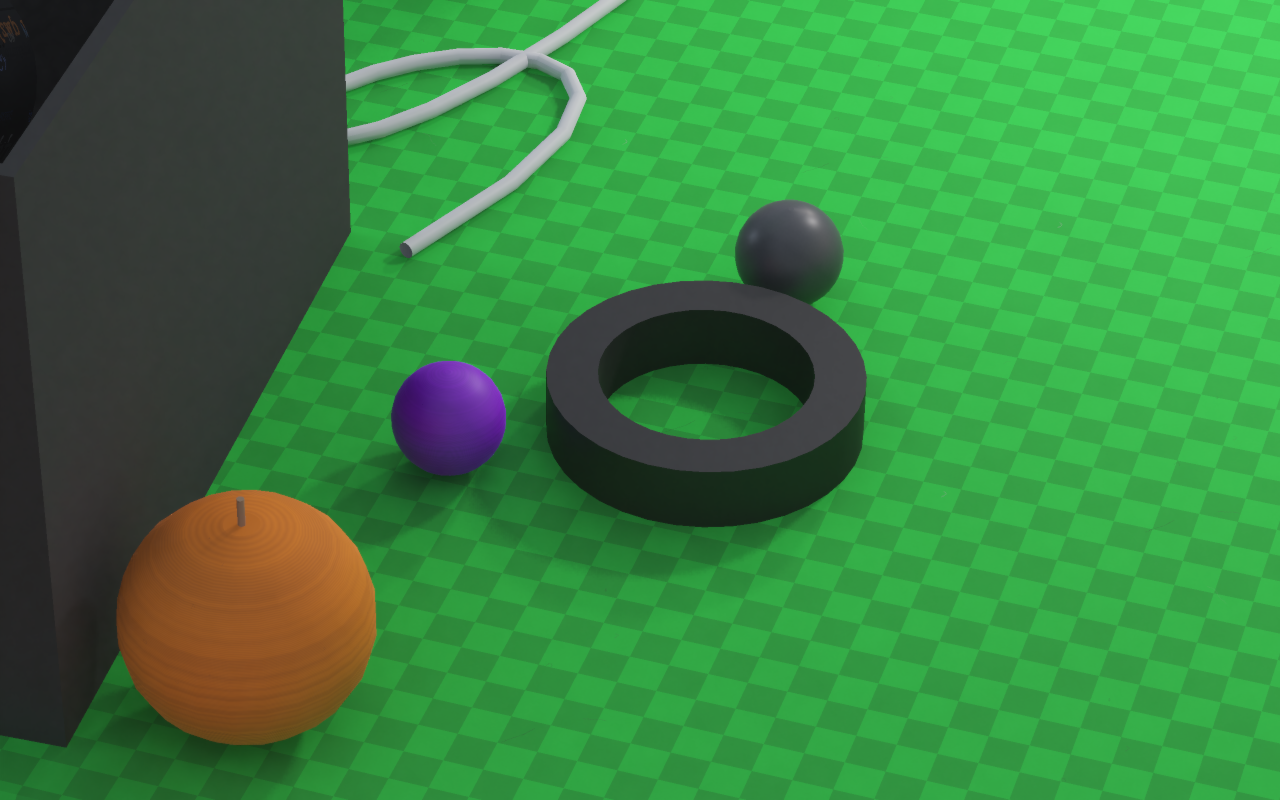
### Give the depth of the ball seen at (448, 418) relative to the camera. A rough figure will do.
5 feet

### How far away does the point at (695, 741) sit from the point where this was shot? A rough figure will do.
4 feet

### Let me know the depth of the point at (820, 470). A rough figure will do.
5 feet

### Camera distance of the point at (918, 732)? A rough figure will do.
4 feet

### Quick one: depth of the point at (152, 735)? A rough figure will do.
4 feet

### i need the depth for the point at (616, 339)
A rough figure will do.
5 feet

### What's the camera's distance to the point at (619, 31)? A rough figure will do.
6 feet

